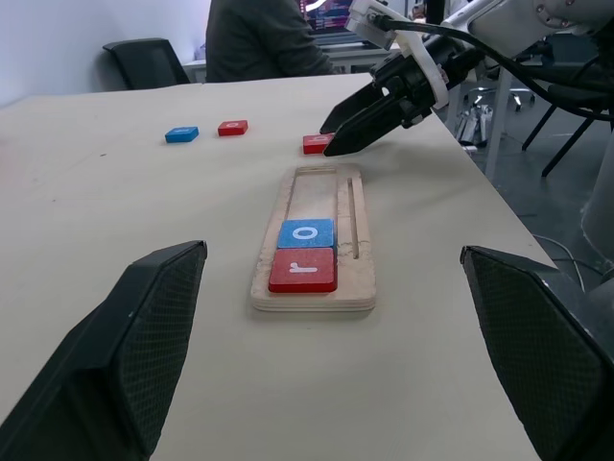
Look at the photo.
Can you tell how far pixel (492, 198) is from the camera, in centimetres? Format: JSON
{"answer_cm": 25.3}
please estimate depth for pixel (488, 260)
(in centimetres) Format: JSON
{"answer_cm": 8.8}
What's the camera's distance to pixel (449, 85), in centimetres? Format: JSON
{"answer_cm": 30.2}
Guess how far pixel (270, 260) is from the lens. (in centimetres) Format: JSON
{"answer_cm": 19.6}
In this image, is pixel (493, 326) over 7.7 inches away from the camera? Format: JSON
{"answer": false}
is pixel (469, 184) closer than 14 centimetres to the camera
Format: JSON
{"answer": false}
